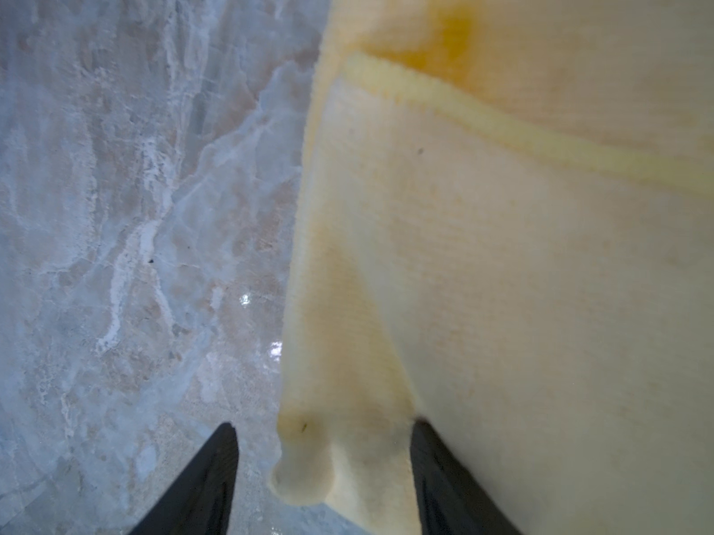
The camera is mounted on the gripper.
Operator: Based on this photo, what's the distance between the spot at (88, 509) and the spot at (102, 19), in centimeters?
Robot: 30.7
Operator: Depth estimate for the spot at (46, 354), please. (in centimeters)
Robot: 17.3
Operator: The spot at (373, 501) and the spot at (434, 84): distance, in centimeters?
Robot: 11.5
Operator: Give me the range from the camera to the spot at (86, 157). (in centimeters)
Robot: 12.2
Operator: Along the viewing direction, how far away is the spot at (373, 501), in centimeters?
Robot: 10.1
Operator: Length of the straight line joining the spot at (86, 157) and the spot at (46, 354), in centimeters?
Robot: 13.3
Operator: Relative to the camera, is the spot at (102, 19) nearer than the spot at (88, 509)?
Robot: Yes
